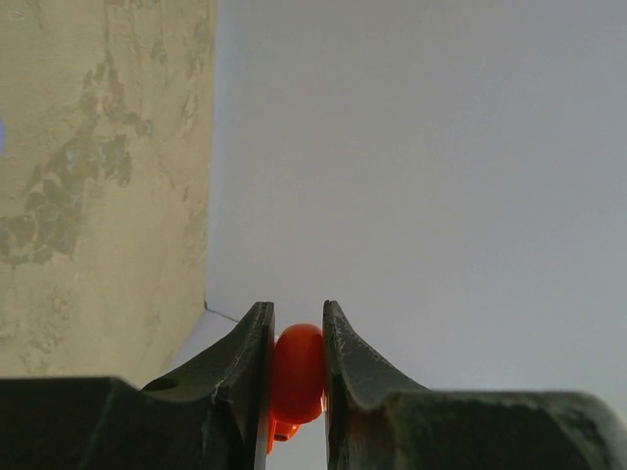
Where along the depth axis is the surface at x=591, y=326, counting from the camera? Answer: 25.1 in
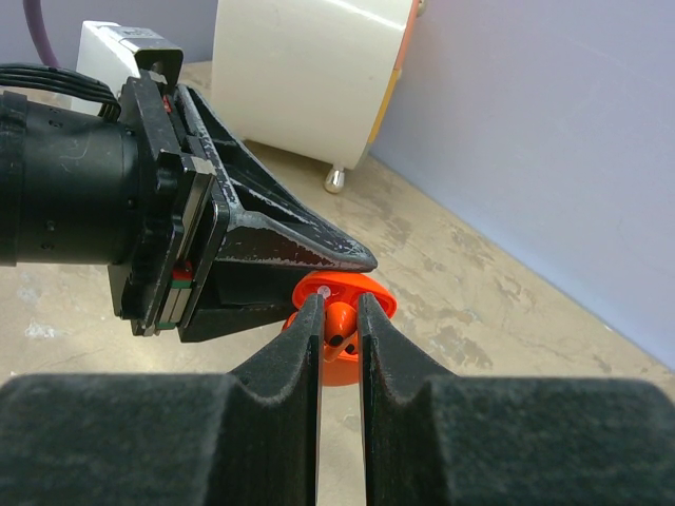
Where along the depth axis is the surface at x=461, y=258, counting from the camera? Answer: 20.0 in
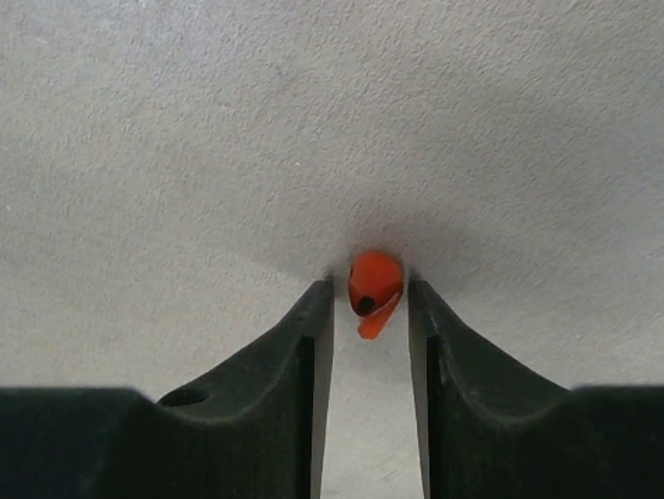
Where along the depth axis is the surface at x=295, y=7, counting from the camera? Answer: 4.2 in
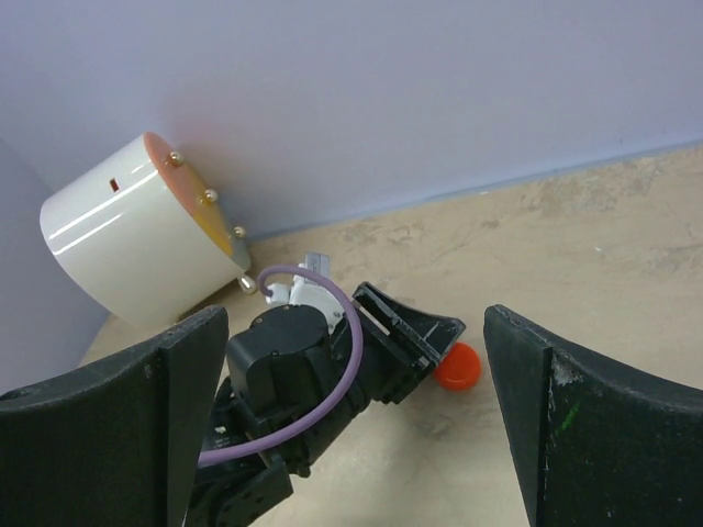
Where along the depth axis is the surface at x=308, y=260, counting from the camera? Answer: 16.2 in
